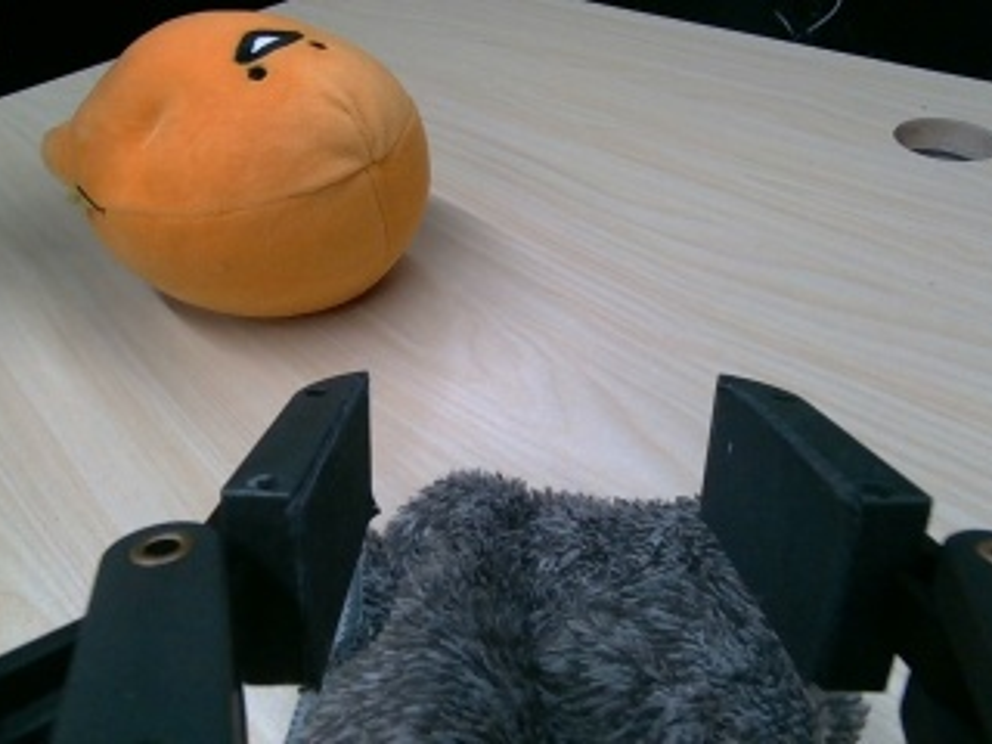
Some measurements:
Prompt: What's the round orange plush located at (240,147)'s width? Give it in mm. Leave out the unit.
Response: 117

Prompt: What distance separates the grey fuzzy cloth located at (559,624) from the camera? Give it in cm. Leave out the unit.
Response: 14.4

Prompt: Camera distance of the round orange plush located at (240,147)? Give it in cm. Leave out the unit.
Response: 21.8

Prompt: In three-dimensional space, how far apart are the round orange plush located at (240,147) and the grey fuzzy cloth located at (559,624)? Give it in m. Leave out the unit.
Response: 0.175

